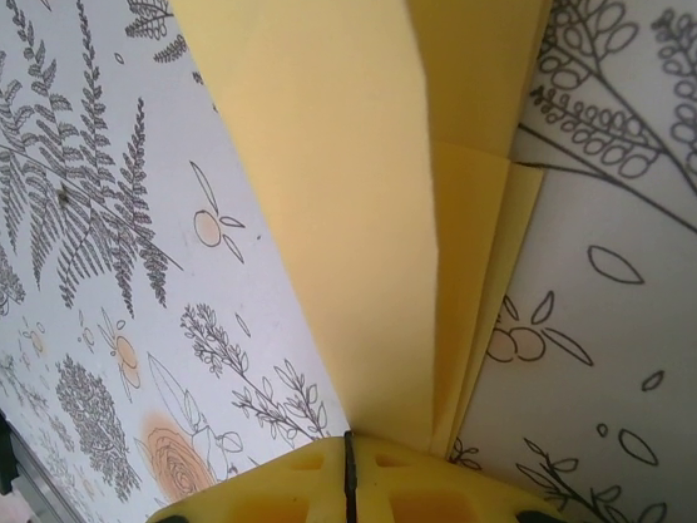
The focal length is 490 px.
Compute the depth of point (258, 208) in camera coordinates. 90 mm
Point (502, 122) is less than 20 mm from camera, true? no
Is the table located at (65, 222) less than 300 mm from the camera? yes
